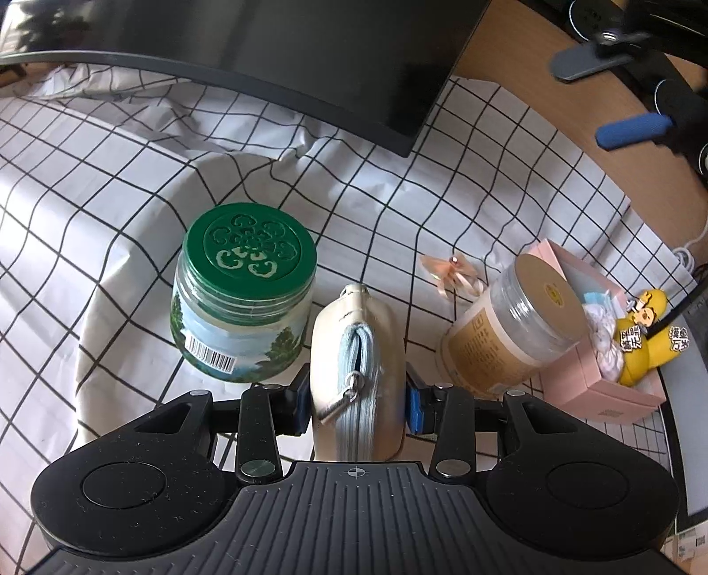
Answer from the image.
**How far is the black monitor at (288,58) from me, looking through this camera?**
21.6 cm.

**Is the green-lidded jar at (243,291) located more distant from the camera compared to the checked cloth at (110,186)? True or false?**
False.

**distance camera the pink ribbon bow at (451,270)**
32.0 cm.

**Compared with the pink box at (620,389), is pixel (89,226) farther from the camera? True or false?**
False.

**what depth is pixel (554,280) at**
20.0 cm.

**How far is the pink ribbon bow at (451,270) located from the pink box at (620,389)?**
21.5 cm.

